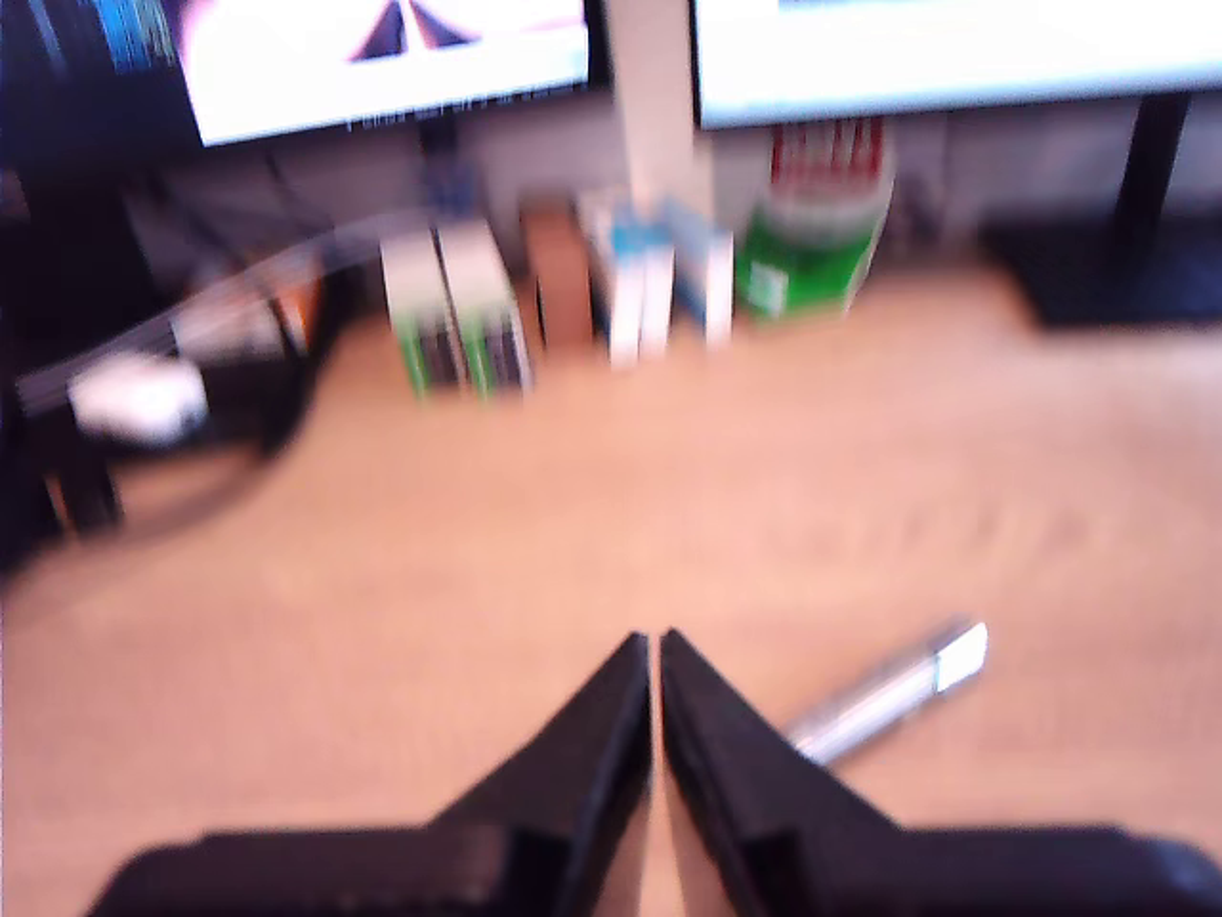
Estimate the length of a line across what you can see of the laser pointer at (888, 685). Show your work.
Physical size ≈ 1.8 cm
Edges: (878, 669), (906, 714)
Size in the image = sqrt((906 - 878)^2 + (714 - 669)^2) = 53 px
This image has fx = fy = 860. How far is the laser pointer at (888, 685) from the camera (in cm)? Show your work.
Distance from the camera = focal length * physical size / size in the image = 860 * 1.8 / 53 = 29.2 cm
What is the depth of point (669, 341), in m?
0.518
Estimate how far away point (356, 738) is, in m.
0.287
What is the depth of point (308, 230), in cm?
57.9
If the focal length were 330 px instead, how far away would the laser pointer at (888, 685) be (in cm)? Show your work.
Distance from the camera = focal length * physical size / size in the image = 330 * 1.8 / 53 = 11.2 cm
